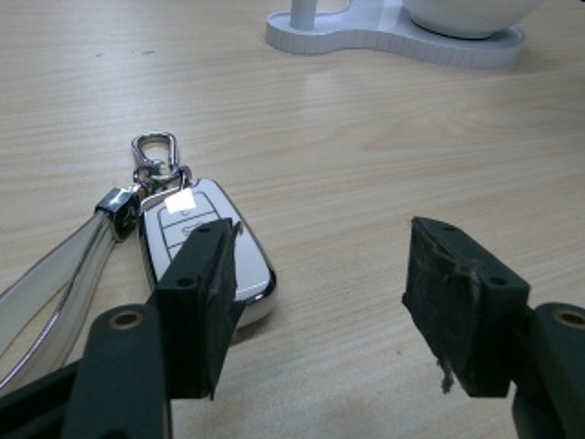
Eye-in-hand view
measured distance the fob at pixel 180,214 to pixel 262,96 = 133 millimeters
farther target (pixel 401,410, the fob at pixel 180,214) = the fob at pixel 180,214
pixel 492,324 z distance from camera = 71 millimeters
farther from viewpoint pixel 183,417 vs pixel 218,79 = pixel 218,79
camera depth of pixel 262,96 = 258 millimeters
pixel 202,86 distance from pixel 401,410 = 219 millimeters
pixel 562,165 depth value = 240 millimeters
